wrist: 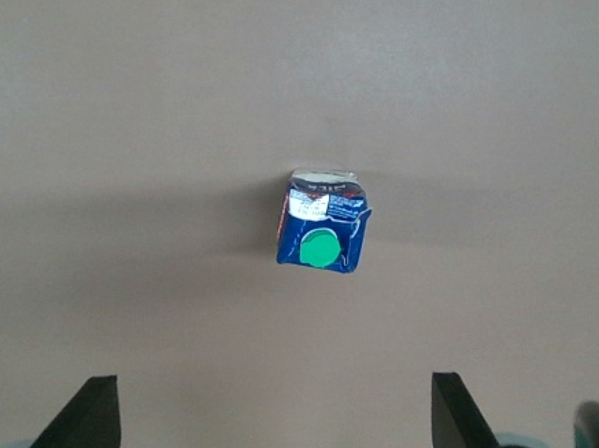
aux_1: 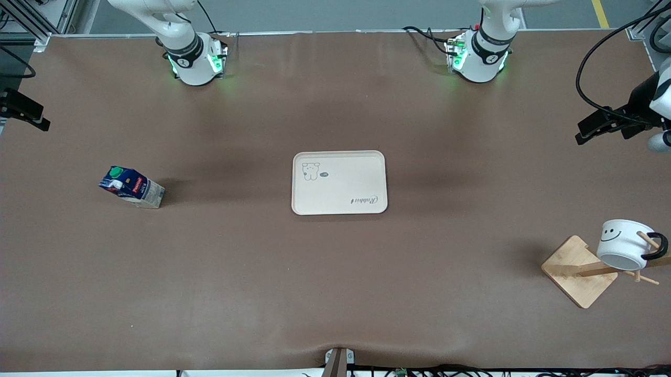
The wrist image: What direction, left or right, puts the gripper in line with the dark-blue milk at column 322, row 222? Right.
